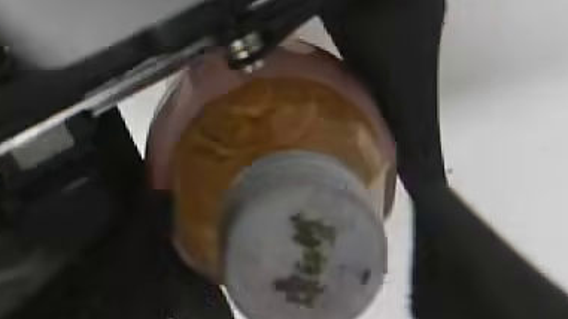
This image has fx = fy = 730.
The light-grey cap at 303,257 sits 0.003 m from the gripper's fingertips.
